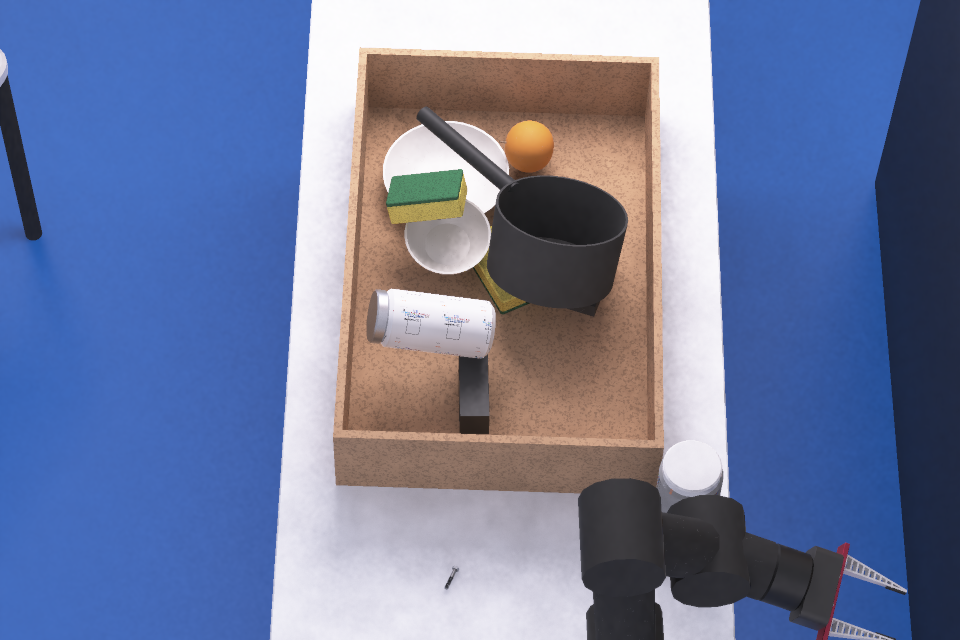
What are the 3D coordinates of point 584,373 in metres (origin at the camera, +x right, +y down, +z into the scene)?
(0.134, 0.069, 3.309)

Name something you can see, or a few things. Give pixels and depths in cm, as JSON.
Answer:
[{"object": "pot", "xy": [547, 219], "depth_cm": 337.2}, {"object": "block", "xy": [473, 395], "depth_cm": 323.0}]

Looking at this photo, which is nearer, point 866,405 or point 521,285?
point 521,285

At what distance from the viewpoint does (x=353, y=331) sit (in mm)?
3319

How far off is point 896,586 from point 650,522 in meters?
0.37

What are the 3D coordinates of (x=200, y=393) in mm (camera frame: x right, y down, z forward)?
(-447, 117, 4125)

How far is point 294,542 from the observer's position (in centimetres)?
317.4

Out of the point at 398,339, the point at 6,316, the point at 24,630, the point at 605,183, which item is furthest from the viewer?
the point at 6,316

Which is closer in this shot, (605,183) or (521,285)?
(521,285)

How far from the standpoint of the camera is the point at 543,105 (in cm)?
351.9

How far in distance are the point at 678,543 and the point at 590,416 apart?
1.746 feet

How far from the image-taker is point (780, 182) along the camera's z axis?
4370 mm

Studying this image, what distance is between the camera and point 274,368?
4.15 meters

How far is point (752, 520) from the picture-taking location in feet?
13.19

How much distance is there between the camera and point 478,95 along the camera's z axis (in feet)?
11.50

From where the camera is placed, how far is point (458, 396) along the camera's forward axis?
10.785ft

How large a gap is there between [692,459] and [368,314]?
45.4 centimetres

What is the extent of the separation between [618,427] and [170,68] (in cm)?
151.7
